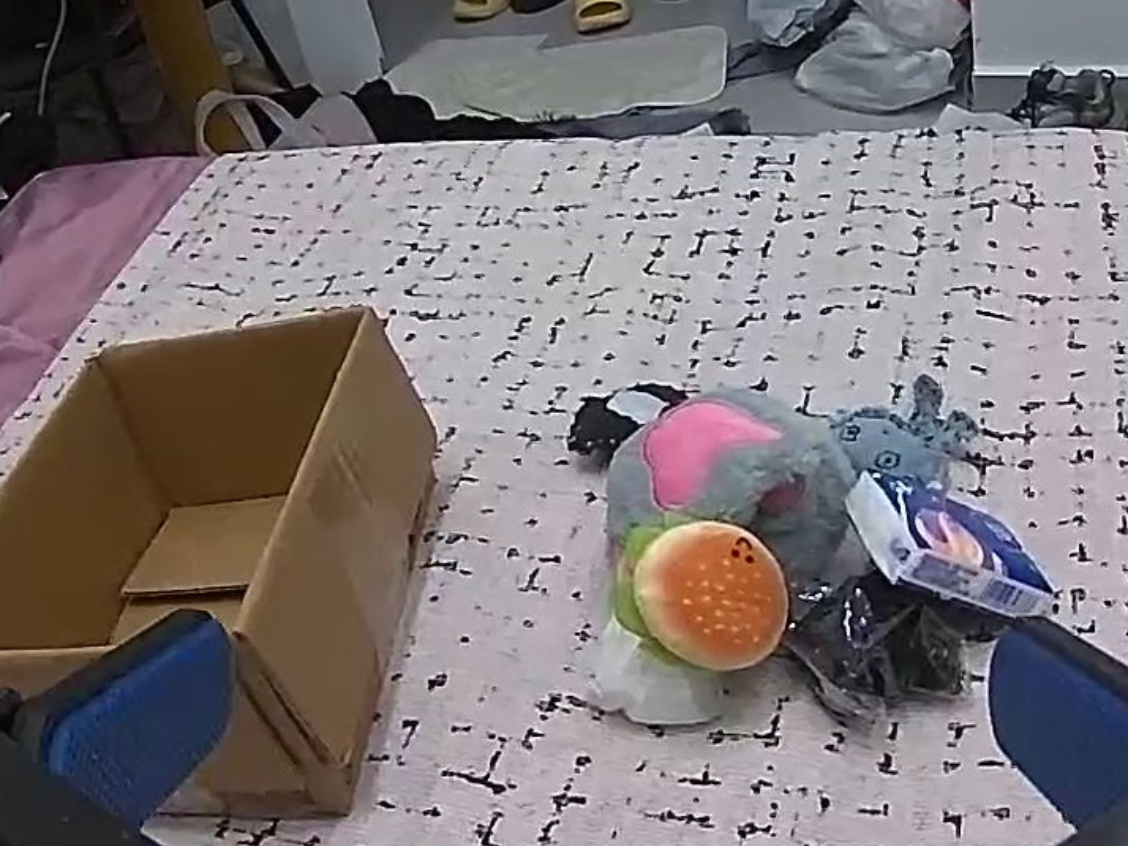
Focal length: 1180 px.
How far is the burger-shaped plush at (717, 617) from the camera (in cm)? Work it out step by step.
Actual size ~ 5.2 cm
Endpoints: (693, 522), (731, 672)
Size in pixels = sqrt((731 - 693)**2 + (672 - 522)**2) = 155 px
Distance = focal length * actual size / size in pixels = 1180 * 5.2 / 155 = 39.6 cm
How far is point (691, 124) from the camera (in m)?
1.795
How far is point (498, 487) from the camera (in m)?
0.540
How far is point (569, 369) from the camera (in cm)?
61.2
